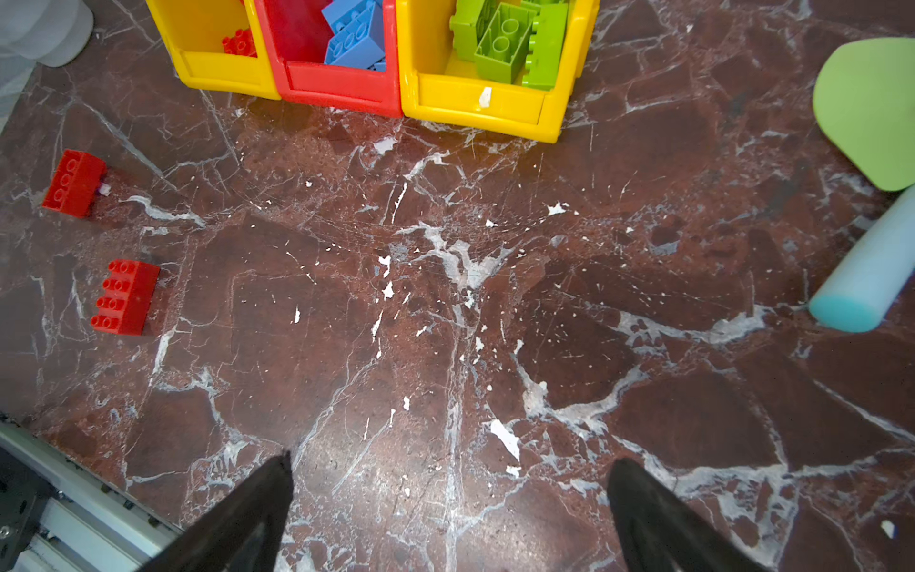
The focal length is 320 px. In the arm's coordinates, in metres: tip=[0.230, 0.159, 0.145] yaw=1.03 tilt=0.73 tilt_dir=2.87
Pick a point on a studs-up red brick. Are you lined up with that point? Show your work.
Studs-up red brick: at (128, 287)
Where the gripper would land if lowered straight down: (488, 412)
Error right in the image ≈ -0.323 m
Error up in the image ≈ 0.099 m
Image right, in the arm's axes = (cos(yaw), sin(yaw)) = (cos(1.03), sin(1.03)) = (0.515, 0.857)
Image up, in the arm's axes = (-sin(yaw), cos(yaw)) = (-0.857, 0.515)
Move = error right * image right + error up * image up = -0.323 * (0.515, 0.857) + 0.099 * (-0.857, 0.515) = (-0.251, -0.226) m
Target = tip + move = (0.230, 0.159) + (-0.251, -0.226) = (-0.021, -0.067) m
Length of the move = sqrt((-0.251)^2 + (-0.226)^2) = 0.338 m
Lined up (within 0.02 m)? 0.338 >= 0.02, so no
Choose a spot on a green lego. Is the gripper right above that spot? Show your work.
Green lego: at (544, 46)
Where the gripper would land if lowered straight down: (488, 412)
Error right in the image ≈ 0.054 m
Error up in the image ≈ 0.239 m
Image right, in the arm's axes = (cos(yaw), sin(yaw)) = (cos(1.03), sin(1.03)) = (0.515, 0.857)
Image up, in the arm's axes = (-sin(yaw), cos(yaw)) = (-0.857, 0.515)
Move = error right * image right + error up * image up = 0.054 * (0.515, 0.857) + 0.239 * (-0.857, 0.515) = (-0.177, 0.169) m
Target = tip + move = (0.230, 0.159) + (-0.177, 0.169) = (0.053, 0.328) m
Length of the move = sqrt((-0.177)^2 + 0.169^2) = 0.245 m
Lined up (within 0.02 m)? 0.245 >= 0.02, so no
